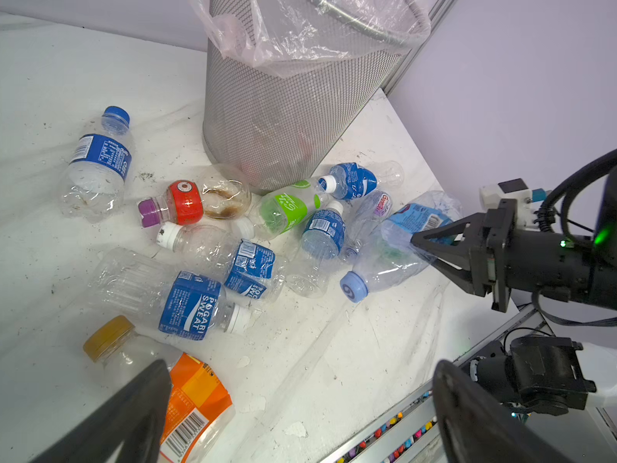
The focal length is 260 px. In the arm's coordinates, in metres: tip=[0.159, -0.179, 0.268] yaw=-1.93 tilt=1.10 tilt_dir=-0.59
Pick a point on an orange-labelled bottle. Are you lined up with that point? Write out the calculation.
Orange-labelled bottle: at (197, 400)
Spot straight below the gripper: (211, 402)
Error right in the image ≈ -0.014 m
Error up in the image ≈ 0.002 m
Image right, in the arm's axes = (cos(yaw), sin(yaw)) = (cos(-1.93), sin(-1.93)) = (-0.352, -0.936)
Image up, in the arm's axes = (-sin(yaw), cos(yaw)) = (0.936, -0.352)
Move = error right × image right + error up × image up = -0.014 × (-0.352, -0.936) + 0.002 × (0.936, -0.352) = (0.007, 0.012) m
Target = tip + move = (0.159, -0.179) + (0.007, 0.012) = (0.166, -0.167) m
Length of the move = √(0.007² + 0.012²) = 0.014 m
Lined up (within 0.02 m)? 0.014 < 0.02, so yes
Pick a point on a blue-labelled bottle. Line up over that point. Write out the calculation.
Blue-labelled bottle: at (188, 305)
Spot straight below the gripper: (211, 402)
Error right in the image ≈ -0.042 m
Error up in the image ≈ 0.079 m
Image right, in the arm's axes = (cos(yaw), sin(yaw)) = (cos(-1.93), sin(-1.93)) = (-0.352, -0.936)
Image up, in the arm's axes = (-sin(yaw), cos(yaw)) = (0.936, -0.352)
Move = error right × image right + error up × image up = -0.042 × (-0.352, -0.936) + 0.079 × (0.936, -0.352) = (0.089, 0.012) m
Target = tip + move = (0.159, -0.179) + (0.089, 0.012) = (0.248, -0.167) m
Length of the move = √(0.089² + 0.012²) = 0.090 m
Lined up already (within 0.02 m)? 0.090 ≥ 0.02, so no
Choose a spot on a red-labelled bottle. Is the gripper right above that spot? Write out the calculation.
Red-labelled bottle: at (181, 203)
Spot straight below the gripper: (211, 402)
Error right in the image ≈ -0.077 m
Error up in the image ≈ 0.201 m
Image right, in the arm's axes = (cos(yaw), sin(yaw)) = (cos(-1.93), sin(-1.93)) = (-0.352, -0.936)
Image up, in the arm's axes = (-sin(yaw), cos(yaw)) = (0.936, -0.352)
Move = error right × image right + error up × image up = -0.077 × (-0.352, -0.936) + 0.201 × (0.936, -0.352) = (0.215, 0.001) m
Target = tip + move = (0.159, -0.179) + (0.215, 0.001) = (0.374, -0.178) m
Length of the move = √(0.215² + 0.001²) = 0.215 m
Lined up (within 0.02 m)? 0.215 ≥ 0.02, so no
